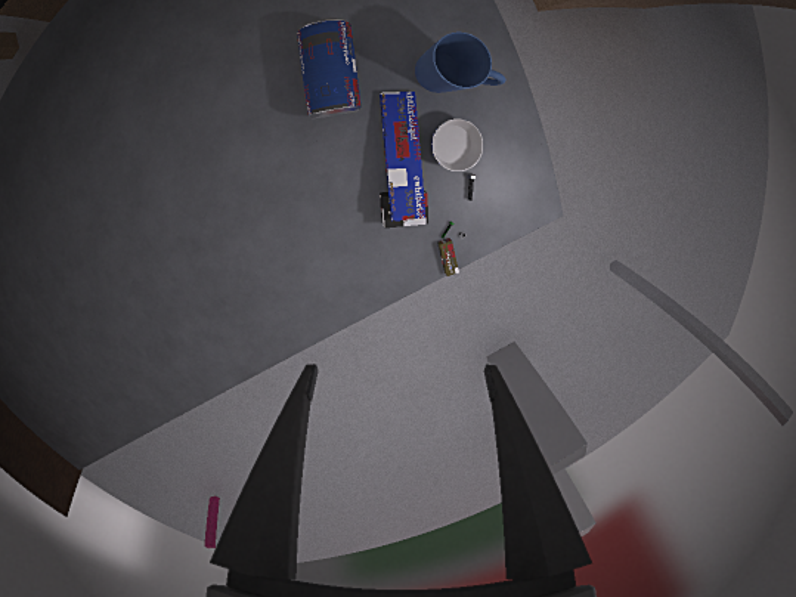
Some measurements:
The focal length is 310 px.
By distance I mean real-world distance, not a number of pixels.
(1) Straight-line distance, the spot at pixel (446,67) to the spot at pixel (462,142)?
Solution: 11.5 cm
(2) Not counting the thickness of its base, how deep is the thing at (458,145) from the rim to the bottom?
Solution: 2.3 cm
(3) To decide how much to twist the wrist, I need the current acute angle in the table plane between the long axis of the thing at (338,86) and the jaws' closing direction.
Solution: 84°
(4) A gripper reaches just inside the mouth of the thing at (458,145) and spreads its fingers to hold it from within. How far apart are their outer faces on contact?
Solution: 7.3 cm
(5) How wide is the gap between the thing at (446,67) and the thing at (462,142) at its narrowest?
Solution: 3.9 cm
